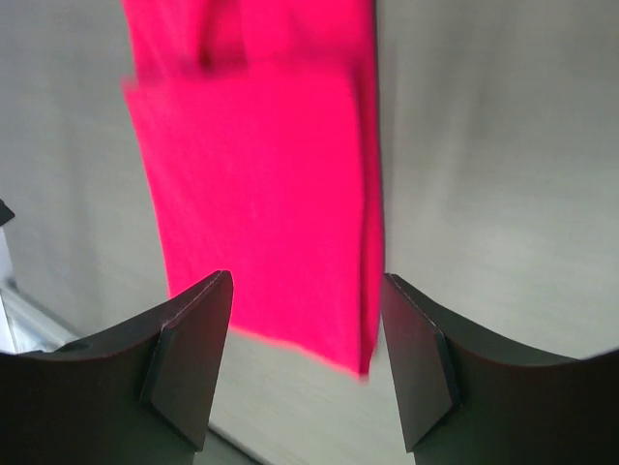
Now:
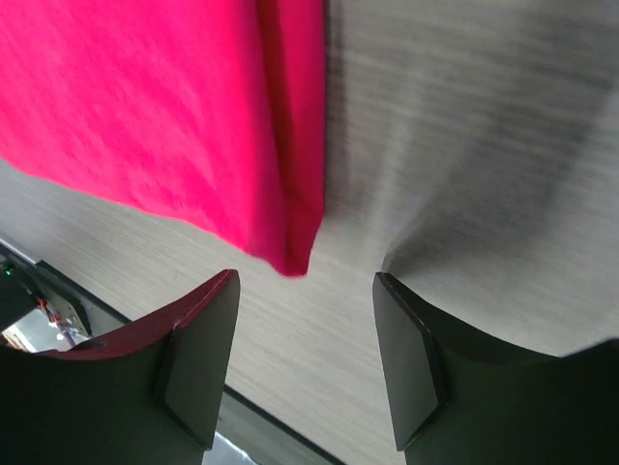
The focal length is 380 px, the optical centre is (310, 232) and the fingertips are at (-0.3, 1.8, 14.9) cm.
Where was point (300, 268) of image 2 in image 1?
[365, 373]
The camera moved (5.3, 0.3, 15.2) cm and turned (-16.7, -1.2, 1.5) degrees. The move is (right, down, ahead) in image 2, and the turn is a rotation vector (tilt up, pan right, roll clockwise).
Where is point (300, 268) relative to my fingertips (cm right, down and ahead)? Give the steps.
In image 1: (365, 373)
Lens distortion: small
With the camera's turn undone = (365, 373) rotated by (16.7, 1.2, -1.5) degrees = (372, 255)
Disparity in x = 372 - 300 = 72 px
Pixels from centre = 372 - 310 = 62 px
Depth = (focal length * move right - pixels from centre * move ahead) / disparity = (380 * 5.3 - 62 * 15.2) / 72 = (2014 - 942.4) / 72 = 1071.6 / 72 = 14.9 cm
Right of the camera = (x - centre x) * depth / focal length = (300 - 310) * 14.9 / 380 = -0.4 cm
Down from the camera = (y - centre y) * depth / focal length = (268 - 232) * 14.9 / 380 = 1.4 cm
From the fingertips = (right, down, depth) - fingertips = (-0.4, 1.4, 14.9) - (-0.3, 1.8, 14.9) = (-0.1, -0.4, 0.0) cm
Would closing now pinch that exact spot? yes
